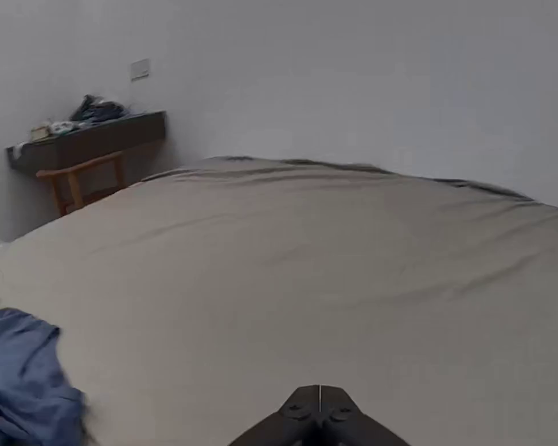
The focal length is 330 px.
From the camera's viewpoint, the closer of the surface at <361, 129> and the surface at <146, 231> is the surface at <146, 231>.
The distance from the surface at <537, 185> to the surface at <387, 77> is sixty-three centimetres.
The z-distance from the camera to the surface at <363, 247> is sixty-one centimetres.
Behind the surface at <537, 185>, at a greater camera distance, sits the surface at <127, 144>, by fifty-seven centimetres.
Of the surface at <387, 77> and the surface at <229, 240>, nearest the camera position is the surface at <229, 240>.
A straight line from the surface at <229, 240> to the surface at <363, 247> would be twenty-seven centimetres long.
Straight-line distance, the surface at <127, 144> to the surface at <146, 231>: eighty-nine centimetres.
